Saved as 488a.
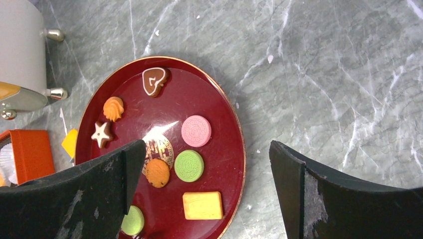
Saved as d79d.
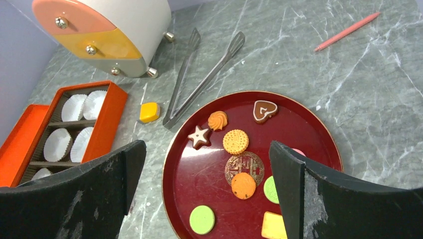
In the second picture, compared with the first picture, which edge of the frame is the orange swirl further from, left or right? left
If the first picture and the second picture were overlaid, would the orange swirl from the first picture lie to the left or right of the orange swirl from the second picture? left
